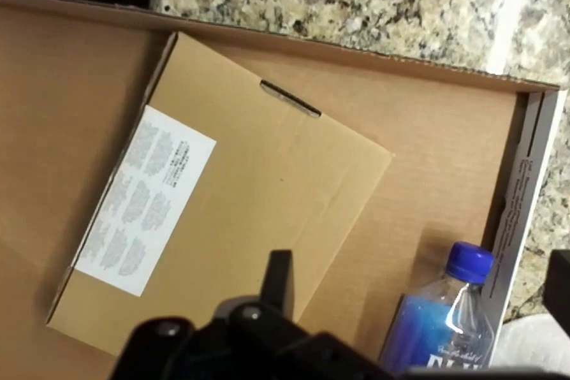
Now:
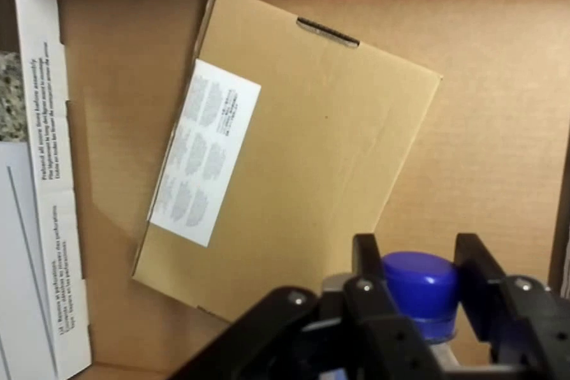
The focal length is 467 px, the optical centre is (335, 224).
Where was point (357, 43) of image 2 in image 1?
[319, 114]
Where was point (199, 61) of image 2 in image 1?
[149, 107]
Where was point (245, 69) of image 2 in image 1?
[200, 122]
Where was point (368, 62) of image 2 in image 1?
[328, 133]
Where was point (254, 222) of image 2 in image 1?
[196, 274]
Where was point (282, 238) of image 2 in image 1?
[225, 291]
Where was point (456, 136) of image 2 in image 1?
[396, 202]
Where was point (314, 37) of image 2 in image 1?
[277, 101]
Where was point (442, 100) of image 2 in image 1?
[387, 169]
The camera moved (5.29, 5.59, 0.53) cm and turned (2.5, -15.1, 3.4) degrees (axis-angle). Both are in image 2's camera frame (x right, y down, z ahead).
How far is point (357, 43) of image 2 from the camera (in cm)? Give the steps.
Same point in image 1: (319, 114)
Lens distortion: small
Without the rotation = (319, 114) rotated by (-2.5, 15.1, -3.4) degrees = (437, 130)
Shift in y = 130 − 43 = 87 px
Pixels from centre = 130 − 224 = -94 px
Depth = (focal length × move down − pixels from centre × move ahead) ÷ shift = (467 × 5.59 − (-94) × 0.53) ÷ 87 = (2610.53 − (-49.82)) ÷ 87 = 2660.35 ÷ 87 = 30.6 cm
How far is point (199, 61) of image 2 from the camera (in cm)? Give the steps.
Same point in image 1: (149, 107)
Lens distortion: small
Without the rotation = (149, 107) rotated by (-2.5, 15.1, -3.4) degrees = (276, 142)
Shift in y = 142 − 61 = 81 px
Pixels from centre = 142 − 224 = -82 px
Depth = (focal length × move down − pixels from centre × move ahead) ÷ shift = (467 × 5.59 − (-82) × 0.53) ÷ 81 = (2610.53 − (-43.46)) ÷ 81 = 2653.99 ÷ 81 = 32.8 cm
